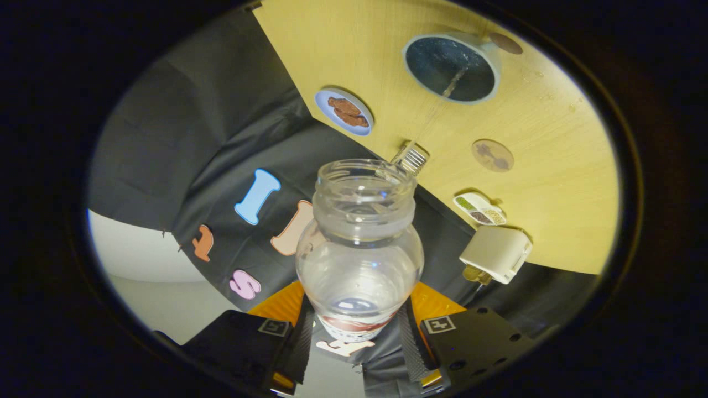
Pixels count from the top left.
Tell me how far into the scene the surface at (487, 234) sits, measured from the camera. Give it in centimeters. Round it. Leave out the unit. 45
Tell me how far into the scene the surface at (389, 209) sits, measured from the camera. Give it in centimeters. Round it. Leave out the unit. 7
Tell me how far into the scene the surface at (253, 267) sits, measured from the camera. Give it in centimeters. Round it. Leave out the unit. 80
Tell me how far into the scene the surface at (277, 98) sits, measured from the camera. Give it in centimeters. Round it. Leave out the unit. 75
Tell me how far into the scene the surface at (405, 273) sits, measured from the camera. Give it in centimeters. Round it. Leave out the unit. 8
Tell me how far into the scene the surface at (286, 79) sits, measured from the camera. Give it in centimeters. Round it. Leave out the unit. 68
